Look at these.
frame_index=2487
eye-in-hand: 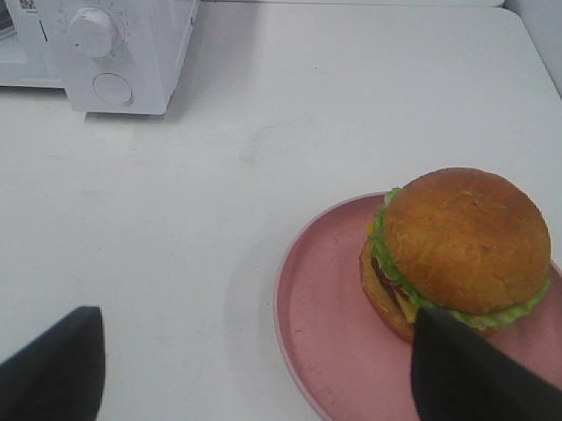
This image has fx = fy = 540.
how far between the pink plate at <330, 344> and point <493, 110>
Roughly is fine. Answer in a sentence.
I get 32 cm.
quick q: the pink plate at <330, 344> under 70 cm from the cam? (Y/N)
Y.
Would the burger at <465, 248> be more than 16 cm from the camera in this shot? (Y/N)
Y.
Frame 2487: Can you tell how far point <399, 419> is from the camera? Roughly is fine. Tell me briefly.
Somewhere near 34 cm.
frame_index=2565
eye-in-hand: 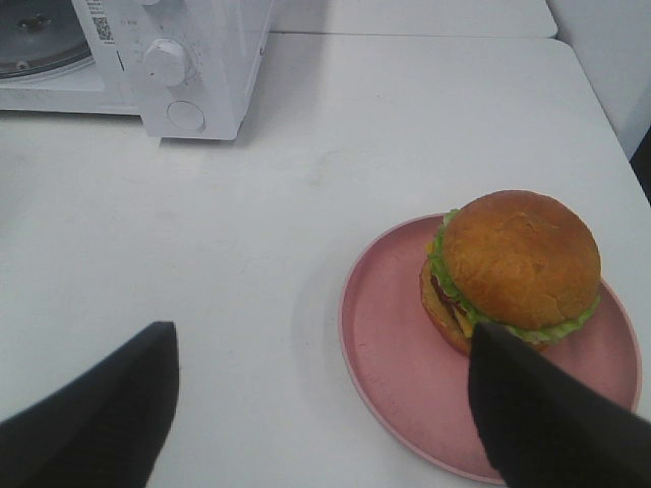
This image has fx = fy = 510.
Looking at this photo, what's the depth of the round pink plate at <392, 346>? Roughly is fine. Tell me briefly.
Maybe 37 cm.
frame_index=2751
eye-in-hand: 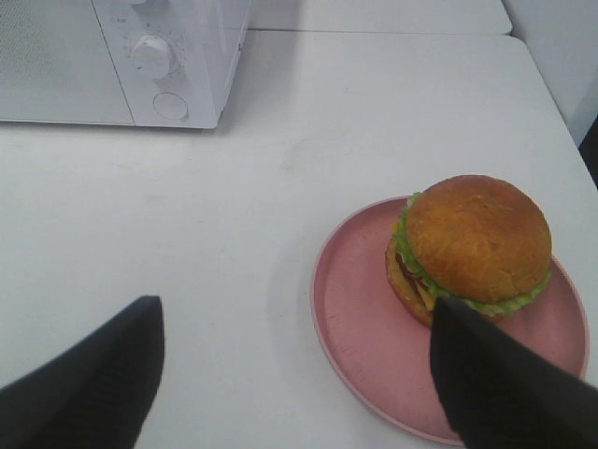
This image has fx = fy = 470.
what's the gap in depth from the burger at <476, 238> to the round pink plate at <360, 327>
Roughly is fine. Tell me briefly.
Close to 6 cm.
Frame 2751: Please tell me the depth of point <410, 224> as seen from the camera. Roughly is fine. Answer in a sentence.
Point <410, 224> sits about 34 cm away.
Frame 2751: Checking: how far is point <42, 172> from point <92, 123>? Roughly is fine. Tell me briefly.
Around 7 cm.
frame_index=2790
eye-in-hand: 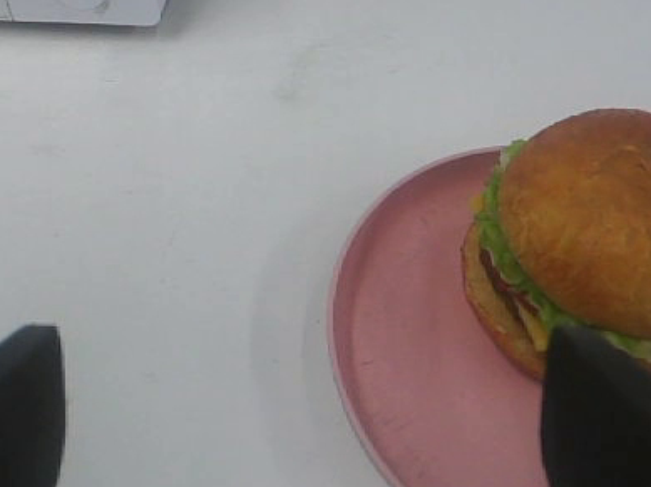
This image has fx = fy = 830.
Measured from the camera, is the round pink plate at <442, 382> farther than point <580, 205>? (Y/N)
Y.
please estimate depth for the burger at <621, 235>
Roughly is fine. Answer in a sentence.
I'd estimate 31 cm.
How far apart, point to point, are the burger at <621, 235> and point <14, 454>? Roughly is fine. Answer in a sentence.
The distance is about 26 cm.
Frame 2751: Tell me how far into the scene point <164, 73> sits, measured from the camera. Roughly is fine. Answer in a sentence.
It's roughly 45 cm from the lens.
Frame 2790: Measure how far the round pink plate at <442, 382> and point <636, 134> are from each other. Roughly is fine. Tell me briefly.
Looks like 13 cm.
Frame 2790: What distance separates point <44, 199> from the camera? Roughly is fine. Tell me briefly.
Approximately 44 cm.
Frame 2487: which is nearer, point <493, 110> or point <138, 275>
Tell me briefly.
Going with point <138, 275>.
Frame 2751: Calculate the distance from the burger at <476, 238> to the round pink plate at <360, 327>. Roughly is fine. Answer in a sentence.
My estimate is 12 cm.
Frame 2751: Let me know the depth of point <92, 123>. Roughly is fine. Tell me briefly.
Roughly 53 cm from the viewpoint.
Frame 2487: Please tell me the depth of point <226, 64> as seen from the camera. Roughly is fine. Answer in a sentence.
The camera is 60 cm from point <226, 64>.
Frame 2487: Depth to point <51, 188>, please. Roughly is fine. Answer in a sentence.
It's 47 cm away.
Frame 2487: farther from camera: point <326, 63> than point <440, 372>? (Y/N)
Y.
